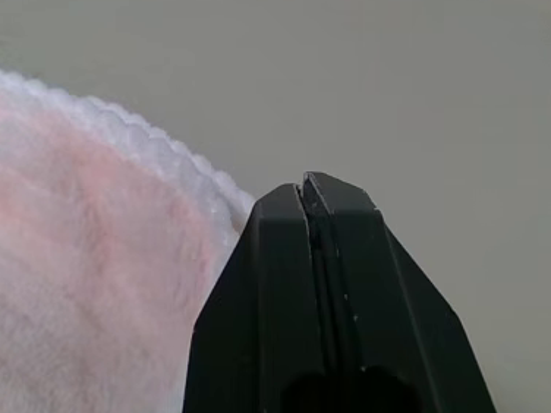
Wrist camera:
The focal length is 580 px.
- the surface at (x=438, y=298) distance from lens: 7.0 cm.
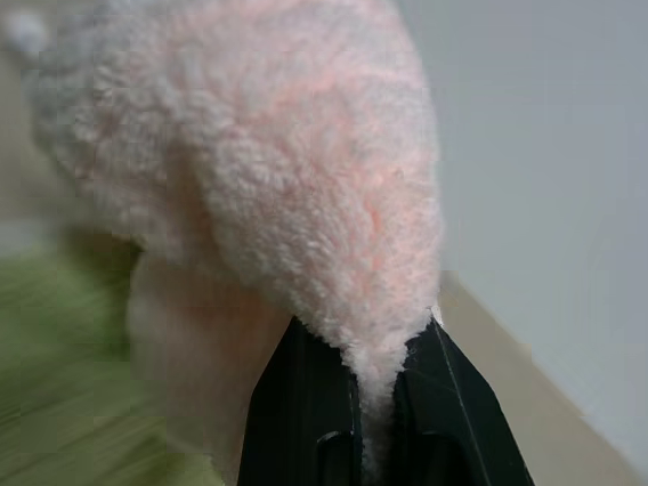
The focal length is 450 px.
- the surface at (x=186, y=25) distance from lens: 6.9 cm.
